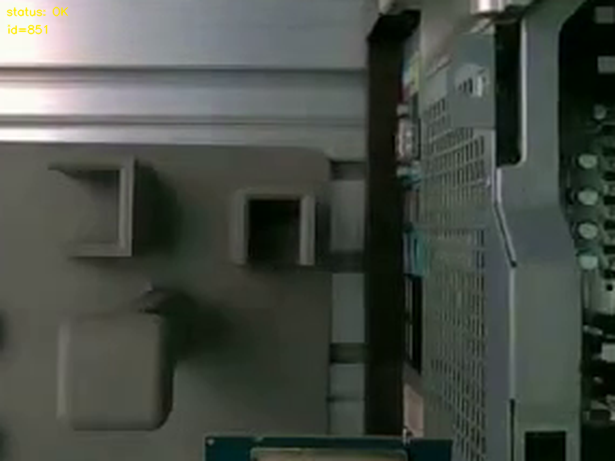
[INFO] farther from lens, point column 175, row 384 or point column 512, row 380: point column 175, row 384
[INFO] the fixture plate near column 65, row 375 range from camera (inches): 8.7
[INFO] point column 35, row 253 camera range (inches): 14.1
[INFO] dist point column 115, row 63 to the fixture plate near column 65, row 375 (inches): 7.2
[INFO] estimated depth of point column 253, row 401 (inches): 14.3
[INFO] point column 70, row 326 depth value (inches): 8.8
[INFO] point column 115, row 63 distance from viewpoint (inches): 14.4
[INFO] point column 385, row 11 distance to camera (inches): 12.6
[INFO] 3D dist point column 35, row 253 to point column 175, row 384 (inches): 3.2
